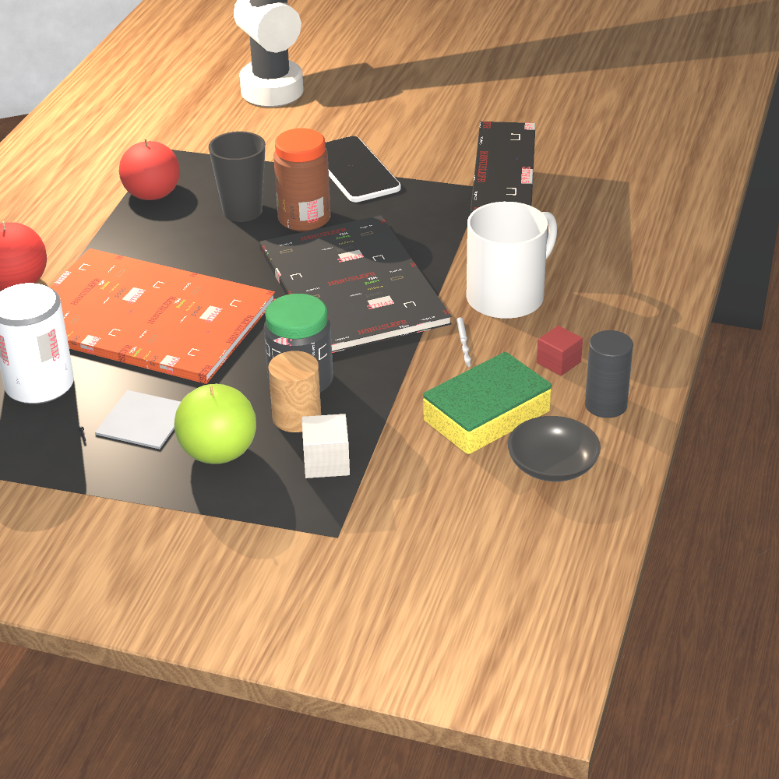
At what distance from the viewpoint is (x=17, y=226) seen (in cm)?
183.9

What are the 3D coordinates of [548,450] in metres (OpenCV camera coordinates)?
(0.161, 0.062, 1.622)

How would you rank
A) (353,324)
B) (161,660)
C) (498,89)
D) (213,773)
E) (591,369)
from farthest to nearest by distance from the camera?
(213,773) → (498,89) → (353,324) → (591,369) → (161,660)

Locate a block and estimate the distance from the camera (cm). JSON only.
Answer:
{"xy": [326, 445], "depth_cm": 157.6}

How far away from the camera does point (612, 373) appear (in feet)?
5.35

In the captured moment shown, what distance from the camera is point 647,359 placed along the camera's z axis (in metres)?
1.75

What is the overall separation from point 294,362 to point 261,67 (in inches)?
27.18

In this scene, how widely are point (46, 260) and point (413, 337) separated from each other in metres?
0.44

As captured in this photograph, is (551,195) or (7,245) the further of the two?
(551,195)

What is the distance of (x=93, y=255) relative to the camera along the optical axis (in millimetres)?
1903

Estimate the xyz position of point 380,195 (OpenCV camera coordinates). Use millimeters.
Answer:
(-11, -243, 2015)

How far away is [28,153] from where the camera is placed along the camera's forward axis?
2117mm

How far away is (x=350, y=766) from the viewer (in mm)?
2439

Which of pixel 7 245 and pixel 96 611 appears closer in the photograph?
pixel 96 611

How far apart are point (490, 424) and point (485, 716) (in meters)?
0.36

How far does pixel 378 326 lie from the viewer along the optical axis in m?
1.78

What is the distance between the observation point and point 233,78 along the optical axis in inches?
89.54

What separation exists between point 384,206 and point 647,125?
0.40 m
